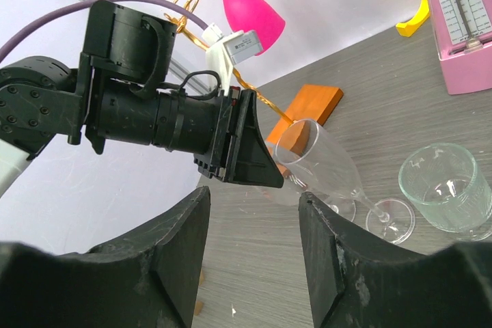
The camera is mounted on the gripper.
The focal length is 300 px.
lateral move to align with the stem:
right 17.6 centimeters
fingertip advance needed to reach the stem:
12.6 centimeters
